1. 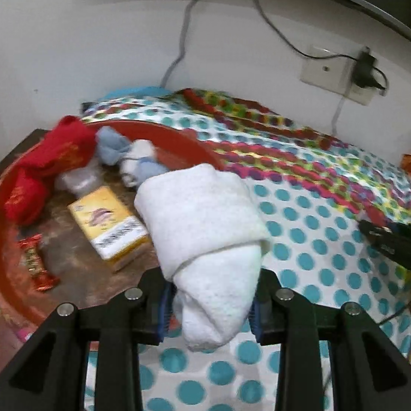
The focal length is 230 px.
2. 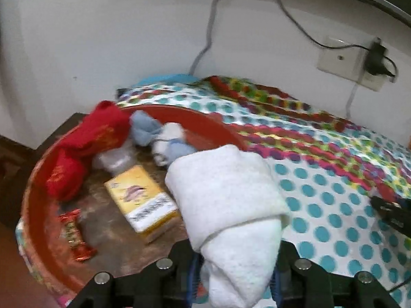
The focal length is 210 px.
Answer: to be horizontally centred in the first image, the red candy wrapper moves right.
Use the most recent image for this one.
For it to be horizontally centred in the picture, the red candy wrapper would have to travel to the right.
